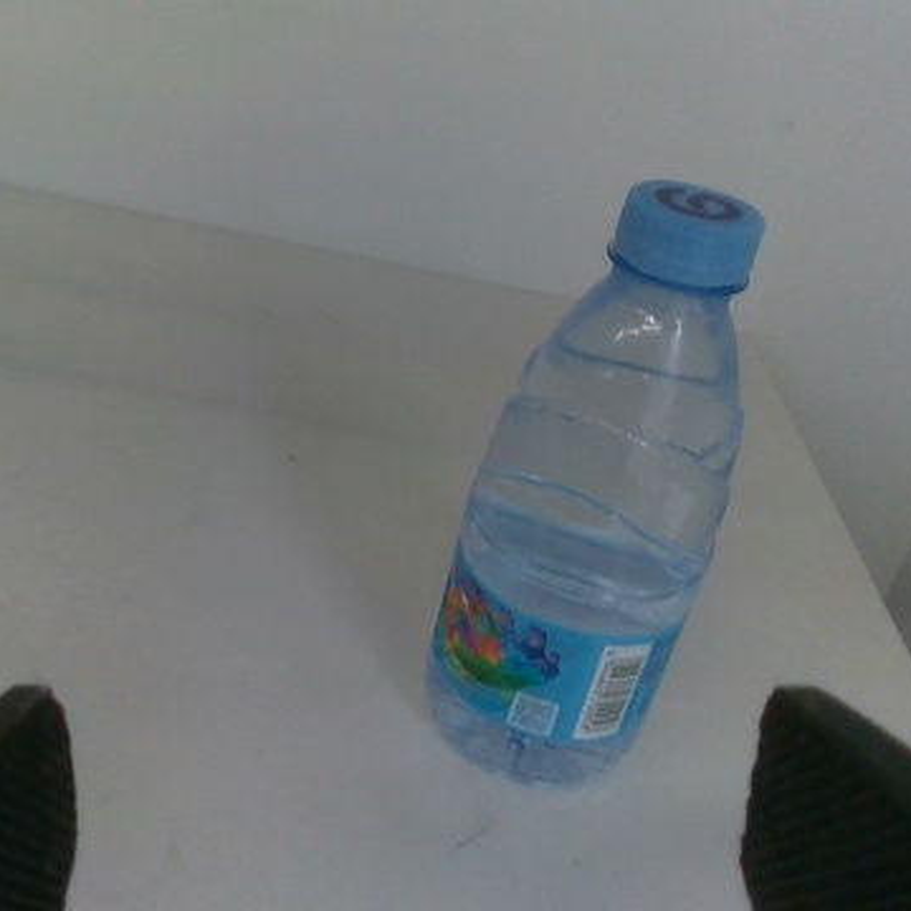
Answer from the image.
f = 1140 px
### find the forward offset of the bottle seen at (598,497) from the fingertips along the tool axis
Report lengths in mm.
Close to 146 mm.

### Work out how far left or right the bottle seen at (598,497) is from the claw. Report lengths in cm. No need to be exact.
5 cm to the right, more or less.

